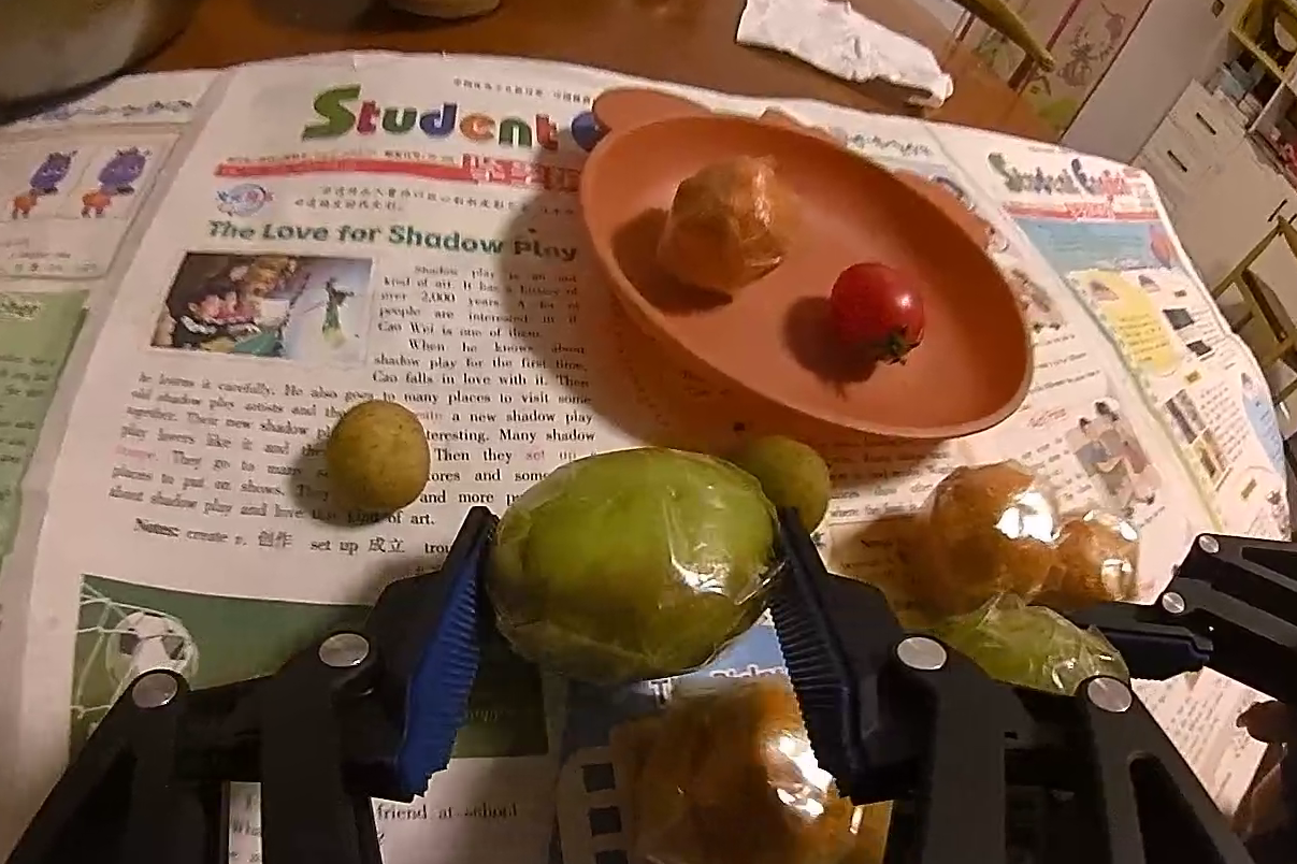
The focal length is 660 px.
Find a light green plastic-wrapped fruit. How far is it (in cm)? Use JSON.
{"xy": [627, 565], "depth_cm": 9.4}
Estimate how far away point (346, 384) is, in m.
0.153
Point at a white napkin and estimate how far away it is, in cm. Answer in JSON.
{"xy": [788, 17], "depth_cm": 39.6}
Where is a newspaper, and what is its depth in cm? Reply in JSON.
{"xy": [334, 231], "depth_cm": 18.0}
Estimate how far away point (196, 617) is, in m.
0.109
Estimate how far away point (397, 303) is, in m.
0.170
